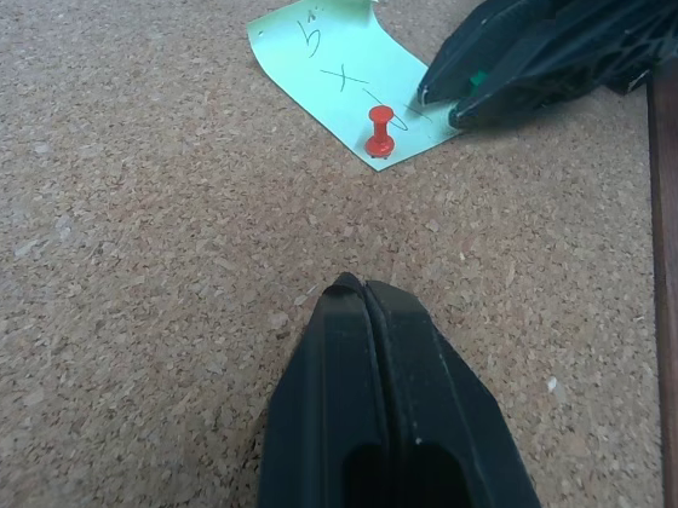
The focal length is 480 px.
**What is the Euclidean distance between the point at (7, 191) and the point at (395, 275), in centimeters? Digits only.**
10.0

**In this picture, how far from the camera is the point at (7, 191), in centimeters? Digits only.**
11.8

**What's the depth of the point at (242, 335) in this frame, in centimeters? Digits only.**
9.9

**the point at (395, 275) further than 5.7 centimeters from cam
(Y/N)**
Y.

